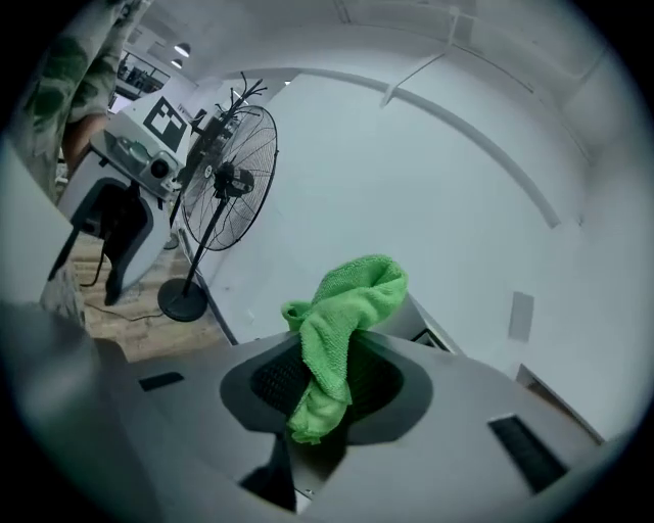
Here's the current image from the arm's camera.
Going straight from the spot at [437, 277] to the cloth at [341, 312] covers 0.719m.
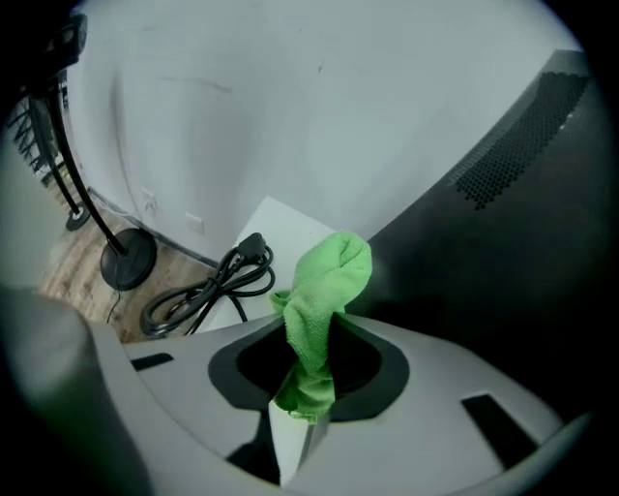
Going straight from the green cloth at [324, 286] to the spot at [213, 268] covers 0.977m.
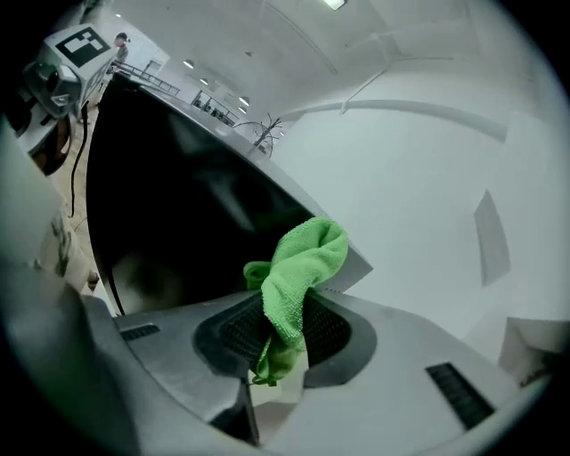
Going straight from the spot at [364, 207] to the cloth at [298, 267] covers 0.577m.
